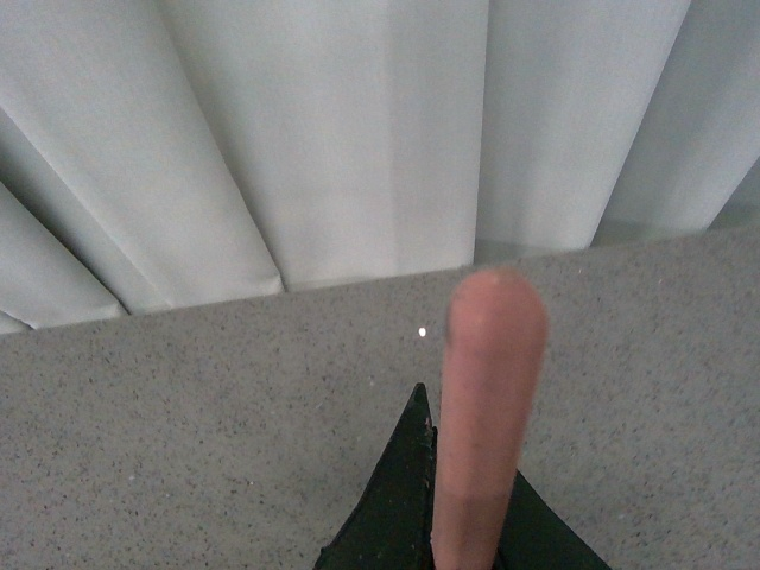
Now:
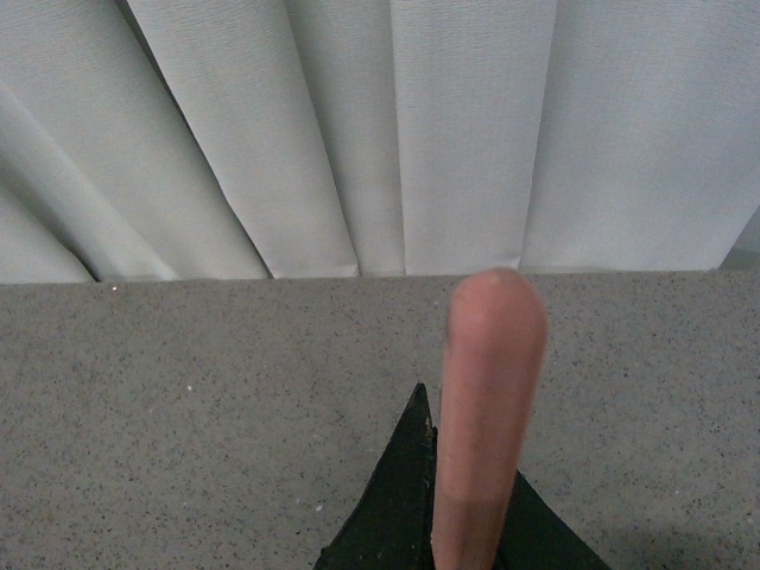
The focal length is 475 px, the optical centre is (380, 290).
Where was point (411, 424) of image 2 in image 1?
on the gripper
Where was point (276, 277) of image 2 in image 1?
[32, 328]
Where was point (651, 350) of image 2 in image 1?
[395, 354]
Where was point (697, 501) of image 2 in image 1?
hidden
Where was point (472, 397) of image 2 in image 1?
on the gripper
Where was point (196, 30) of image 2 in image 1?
out of view
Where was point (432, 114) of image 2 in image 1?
[71, 153]
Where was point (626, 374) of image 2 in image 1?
[369, 381]
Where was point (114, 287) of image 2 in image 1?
out of view
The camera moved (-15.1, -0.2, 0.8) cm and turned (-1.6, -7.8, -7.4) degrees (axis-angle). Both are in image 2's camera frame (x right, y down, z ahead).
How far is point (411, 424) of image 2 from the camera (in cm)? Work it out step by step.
Same point in image 1: it moves with the camera, so can't triangulate
Depth by eye ≈ 8.4 cm
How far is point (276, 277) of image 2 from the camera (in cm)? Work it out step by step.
Same point in image 1: (32, 328)
Lens distortion: small
Corrected for the turn = (32, 328) rotated by (1.6, 7.8, 7.4) degrees = (122, 275)
Parallax in x = 122 - 276 = -154 px
Pixels from centre = 122 - 380 = -258 px
Depth = (focal length · move right - pixels from centre · move ahead) / parallax = (475 · (-15.1) - (-258) · 0.8) / (-154) = (-7172.5 - (-206.4)) / (-154) = -6966.1 / (-154) = 45.2 cm
